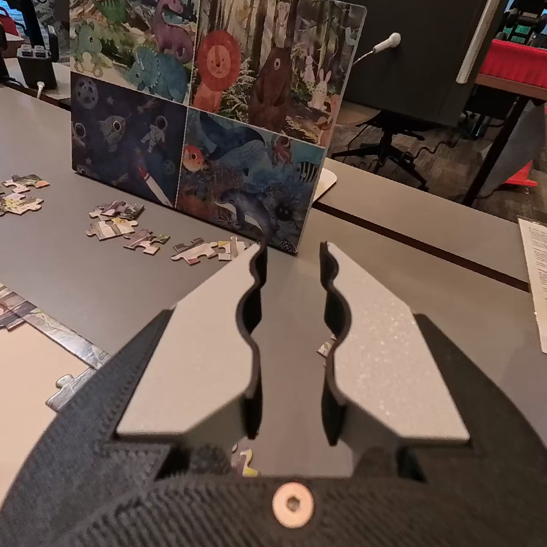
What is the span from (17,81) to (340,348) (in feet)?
2.77

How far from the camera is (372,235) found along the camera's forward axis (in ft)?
1.34

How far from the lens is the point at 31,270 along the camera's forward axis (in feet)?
0.99

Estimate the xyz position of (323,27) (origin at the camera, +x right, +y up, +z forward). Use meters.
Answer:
(0.043, 0.206, 0.279)

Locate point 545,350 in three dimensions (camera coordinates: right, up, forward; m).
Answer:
(0.254, -0.071, 0.291)

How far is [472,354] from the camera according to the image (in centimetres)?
28.0

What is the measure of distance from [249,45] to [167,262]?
0.702 feet

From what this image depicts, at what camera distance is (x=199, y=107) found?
1.132ft

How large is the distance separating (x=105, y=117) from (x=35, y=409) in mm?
315

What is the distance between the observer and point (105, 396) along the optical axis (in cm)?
7.2

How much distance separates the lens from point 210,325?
90 mm

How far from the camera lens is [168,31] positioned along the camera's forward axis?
0.33 metres

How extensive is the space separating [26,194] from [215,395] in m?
0.42

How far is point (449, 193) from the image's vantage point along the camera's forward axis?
2.23m

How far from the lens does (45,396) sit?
8.65 inches

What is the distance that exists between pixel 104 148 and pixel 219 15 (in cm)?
19.7

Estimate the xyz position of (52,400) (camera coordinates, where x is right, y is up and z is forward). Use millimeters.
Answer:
(-136, -79, 218)

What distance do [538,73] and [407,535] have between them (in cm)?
166.7
